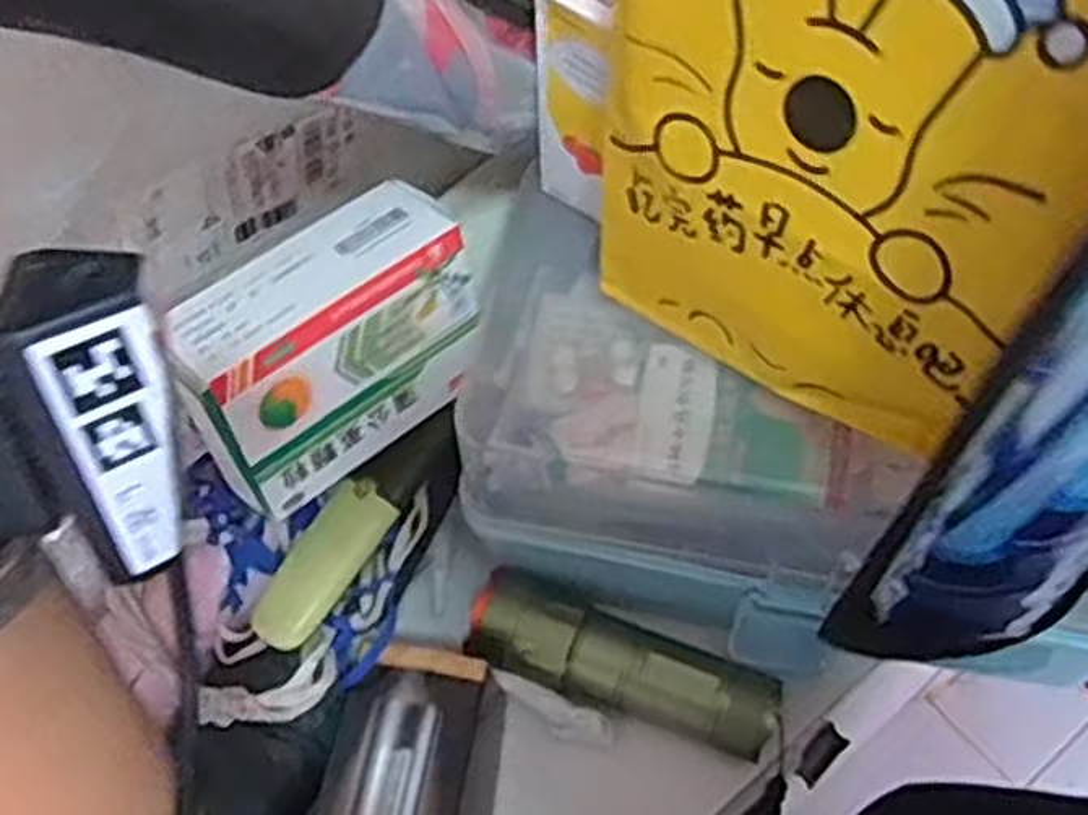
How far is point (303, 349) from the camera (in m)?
0.505
